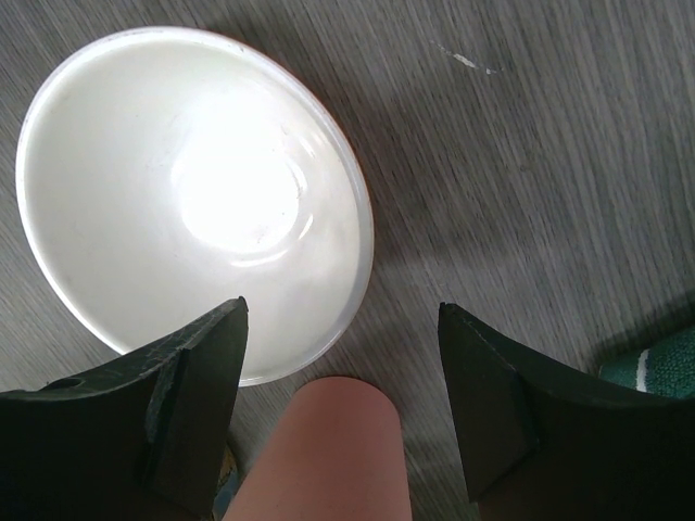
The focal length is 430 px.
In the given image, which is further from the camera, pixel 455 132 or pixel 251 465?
pixel 251 465

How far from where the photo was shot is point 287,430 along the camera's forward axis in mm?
178

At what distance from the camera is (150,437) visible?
0.078 meters

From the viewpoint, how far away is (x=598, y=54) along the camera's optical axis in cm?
14.8

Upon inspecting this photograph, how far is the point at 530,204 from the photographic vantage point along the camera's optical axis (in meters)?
0.171

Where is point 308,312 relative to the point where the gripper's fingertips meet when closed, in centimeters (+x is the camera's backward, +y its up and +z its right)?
(-0.2, 0.0, -1.2)

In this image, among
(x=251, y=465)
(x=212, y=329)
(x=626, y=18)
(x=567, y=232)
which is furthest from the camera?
(x=251, y=465)

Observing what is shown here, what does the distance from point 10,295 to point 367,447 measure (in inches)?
8.07

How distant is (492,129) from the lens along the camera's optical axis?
16.2 cm

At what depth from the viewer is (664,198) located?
6.41 inches

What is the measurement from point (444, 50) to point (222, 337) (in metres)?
0.126

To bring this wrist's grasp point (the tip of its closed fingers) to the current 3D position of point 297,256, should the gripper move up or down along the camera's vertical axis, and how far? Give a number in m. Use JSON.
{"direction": "up", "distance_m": 0.019}

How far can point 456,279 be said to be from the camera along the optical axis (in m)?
0.187

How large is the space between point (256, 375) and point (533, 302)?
0.121 meters

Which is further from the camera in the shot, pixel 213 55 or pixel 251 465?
pixel 251 465

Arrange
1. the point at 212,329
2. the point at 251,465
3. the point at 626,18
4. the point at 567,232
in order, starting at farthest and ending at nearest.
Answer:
the point at 251,465 > the point at 567,232 > the point at 626,18 > the point at 212,329

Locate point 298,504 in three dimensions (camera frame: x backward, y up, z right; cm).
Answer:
(-13.7, -7.9, -1.7)

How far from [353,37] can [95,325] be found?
141 millimetres

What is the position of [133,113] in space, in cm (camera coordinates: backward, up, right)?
(-14.1, 4.9, -7.2)

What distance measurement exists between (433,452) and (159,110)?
207 mm

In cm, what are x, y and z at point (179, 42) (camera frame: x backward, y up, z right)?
(-11.2, 5.8, -4.5)

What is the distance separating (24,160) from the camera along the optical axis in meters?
0.129

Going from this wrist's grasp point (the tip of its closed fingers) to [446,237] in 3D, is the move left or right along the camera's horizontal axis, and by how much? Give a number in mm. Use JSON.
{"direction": "right", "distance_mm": 44}

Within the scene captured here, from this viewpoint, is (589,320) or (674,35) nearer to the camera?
(674,35)

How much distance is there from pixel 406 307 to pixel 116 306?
0.391 feet

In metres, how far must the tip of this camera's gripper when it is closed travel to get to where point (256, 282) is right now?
0.046

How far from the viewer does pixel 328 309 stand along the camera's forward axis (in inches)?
5.64
